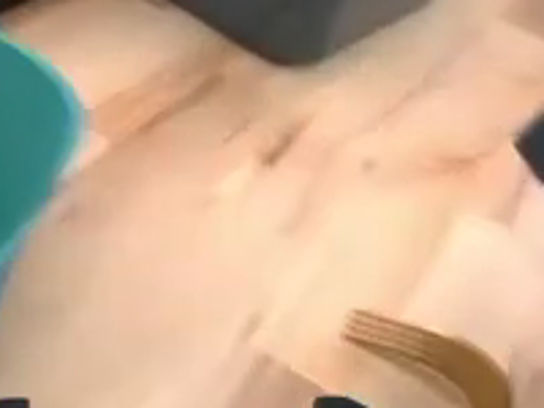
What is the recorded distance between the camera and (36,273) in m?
0.296

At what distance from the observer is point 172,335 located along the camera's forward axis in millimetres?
297

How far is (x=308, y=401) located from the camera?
0.297 metres

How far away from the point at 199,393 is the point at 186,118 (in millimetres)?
153

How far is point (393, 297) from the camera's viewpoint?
353 mm

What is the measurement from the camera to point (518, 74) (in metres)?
0.541

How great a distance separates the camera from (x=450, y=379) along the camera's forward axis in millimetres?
321

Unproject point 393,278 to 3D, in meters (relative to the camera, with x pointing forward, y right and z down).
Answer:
(0.362, 0.045, 0.030)

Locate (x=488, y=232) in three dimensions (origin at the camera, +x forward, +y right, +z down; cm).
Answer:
(40.8, 9.0, 1.4)

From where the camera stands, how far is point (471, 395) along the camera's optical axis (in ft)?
1.040

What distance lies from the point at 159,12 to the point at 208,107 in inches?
3.18

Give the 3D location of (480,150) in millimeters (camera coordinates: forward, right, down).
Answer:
(460, 97, -24)

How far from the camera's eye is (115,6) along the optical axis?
454 mm

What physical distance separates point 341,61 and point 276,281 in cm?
18.5

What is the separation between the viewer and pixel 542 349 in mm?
359

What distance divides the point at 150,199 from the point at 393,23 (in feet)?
0.802

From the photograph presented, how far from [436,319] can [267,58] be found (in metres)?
0.173
